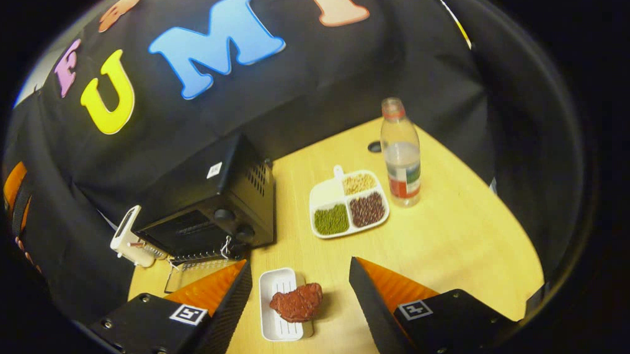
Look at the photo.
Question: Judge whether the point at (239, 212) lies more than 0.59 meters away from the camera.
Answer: No.

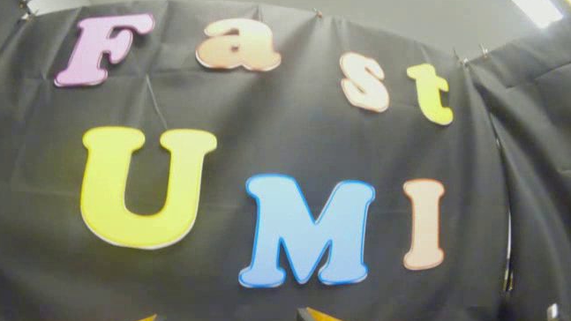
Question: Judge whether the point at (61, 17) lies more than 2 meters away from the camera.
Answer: No.

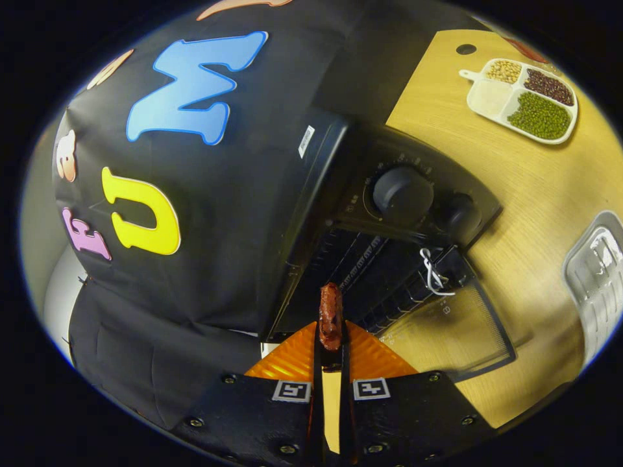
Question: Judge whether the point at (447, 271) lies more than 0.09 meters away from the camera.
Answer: Yes.

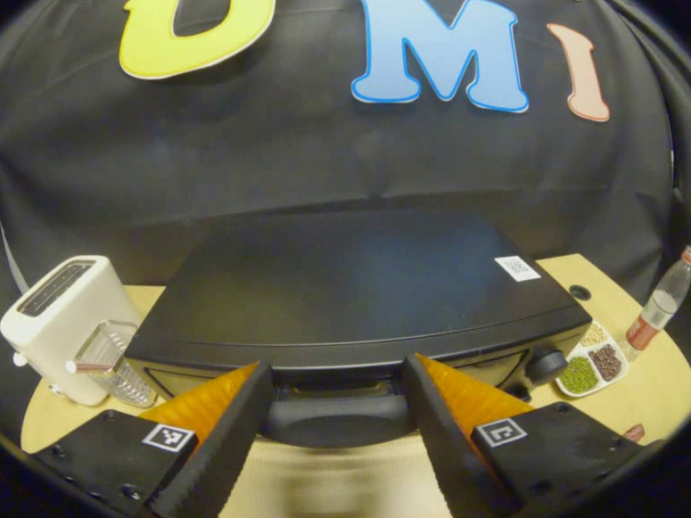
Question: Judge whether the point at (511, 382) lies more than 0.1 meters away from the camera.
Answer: Yes.

